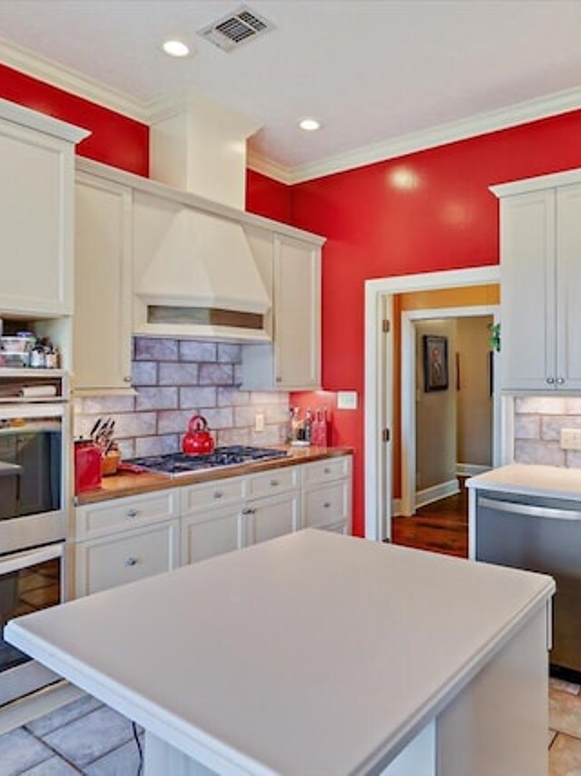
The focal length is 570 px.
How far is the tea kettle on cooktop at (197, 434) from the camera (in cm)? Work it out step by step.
Endpoints: (197, 413), (197, 455)
Actual span ~ 26.0 cm
Span in pixels = 455 - 413 = 42 px
Distance from the camera = focal length * actual span / span in pixels = 570 * 26.0 / 42 = 352.9 cm
